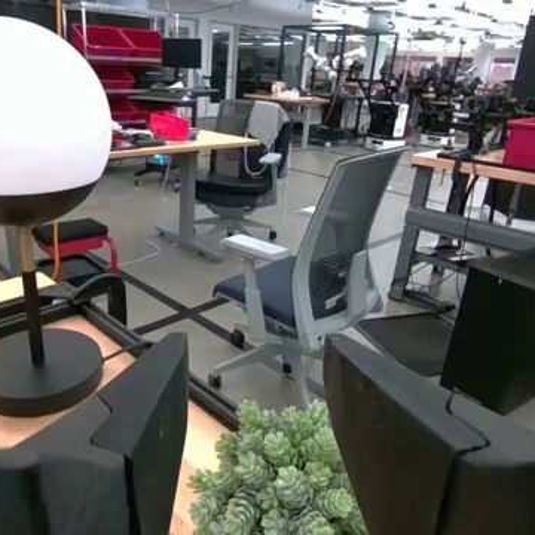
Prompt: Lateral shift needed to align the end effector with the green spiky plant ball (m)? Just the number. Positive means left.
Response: -0.032

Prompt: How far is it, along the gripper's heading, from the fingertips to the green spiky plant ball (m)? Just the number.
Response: 0.133

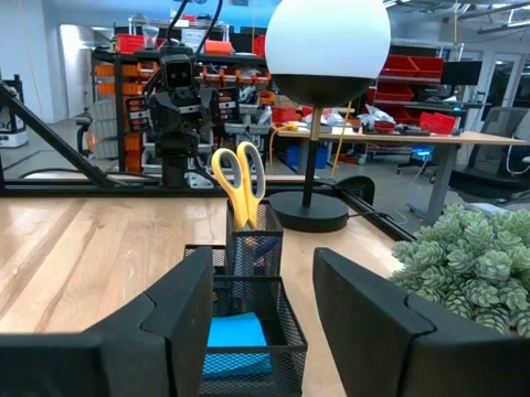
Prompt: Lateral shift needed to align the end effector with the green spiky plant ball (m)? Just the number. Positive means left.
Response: -0.179

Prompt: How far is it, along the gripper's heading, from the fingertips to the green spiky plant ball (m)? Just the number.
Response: 0.130

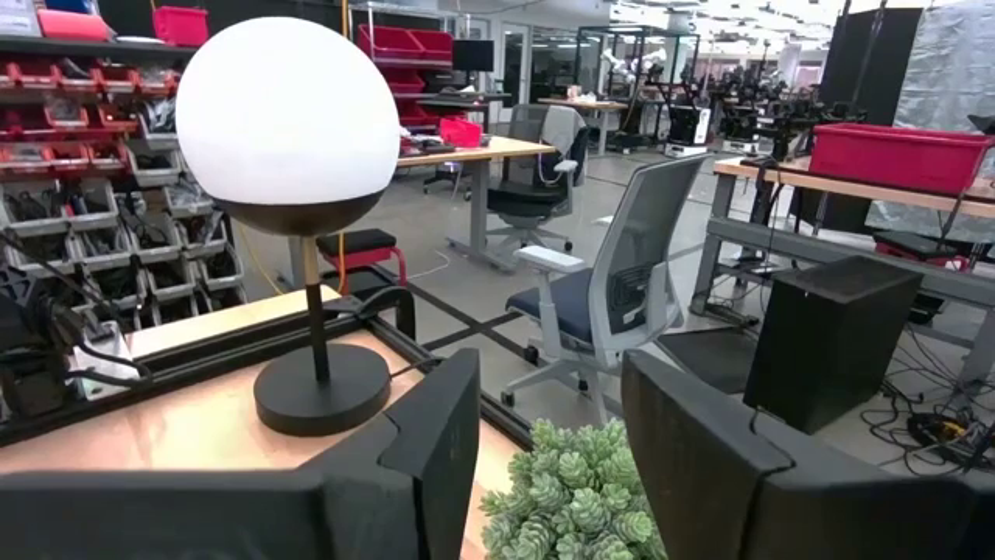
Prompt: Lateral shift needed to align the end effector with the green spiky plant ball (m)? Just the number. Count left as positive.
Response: -0.032

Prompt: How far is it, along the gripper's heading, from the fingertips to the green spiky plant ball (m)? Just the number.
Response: 0.133

